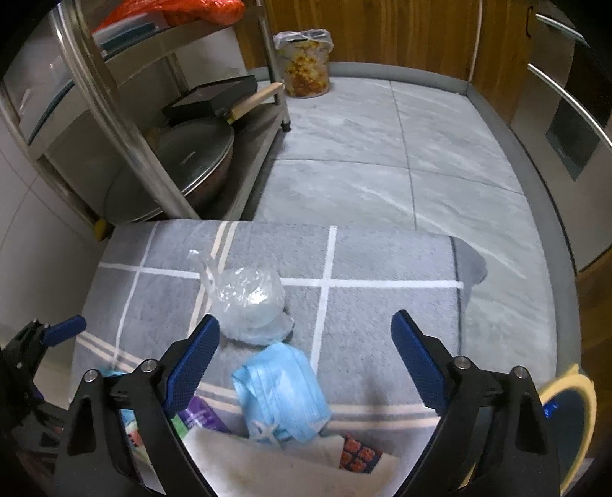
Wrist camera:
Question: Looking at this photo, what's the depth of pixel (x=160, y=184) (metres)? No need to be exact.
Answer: 0.25 metres

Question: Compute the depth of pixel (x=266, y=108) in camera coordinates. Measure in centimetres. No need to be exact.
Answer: 65 centimetres

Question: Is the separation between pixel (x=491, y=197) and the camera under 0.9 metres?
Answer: Yes

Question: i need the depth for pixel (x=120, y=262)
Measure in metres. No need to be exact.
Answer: 0.27 metres

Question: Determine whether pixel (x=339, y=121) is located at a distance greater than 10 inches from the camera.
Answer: Yes

